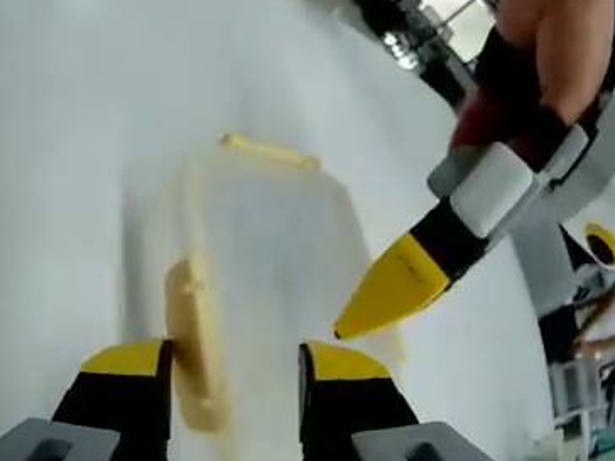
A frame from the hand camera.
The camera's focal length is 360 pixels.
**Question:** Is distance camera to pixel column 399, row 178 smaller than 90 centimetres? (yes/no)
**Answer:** yes

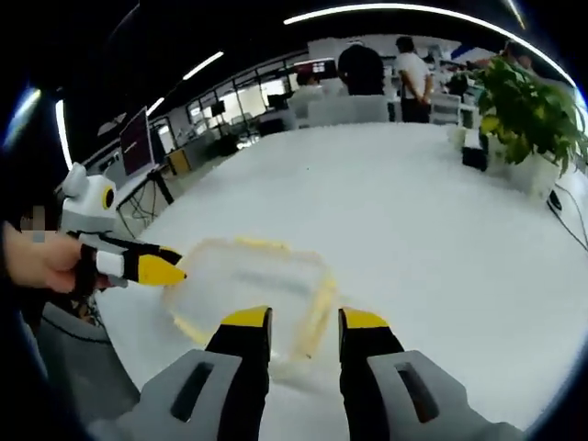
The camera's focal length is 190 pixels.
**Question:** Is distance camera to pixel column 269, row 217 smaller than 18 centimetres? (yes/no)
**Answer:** no

